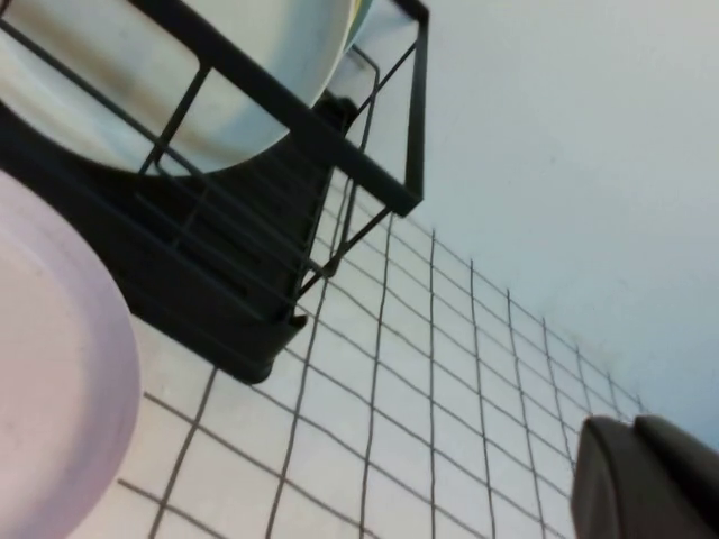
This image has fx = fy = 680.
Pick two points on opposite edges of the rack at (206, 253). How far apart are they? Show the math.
Physical size ≈ 17.5 cm
Edge pixels: (35, 191), (422, 191)
Size in the image = 422 − 35 = 387 px
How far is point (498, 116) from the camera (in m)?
0.564
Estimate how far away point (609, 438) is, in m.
0.103
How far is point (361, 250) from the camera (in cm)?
52.8
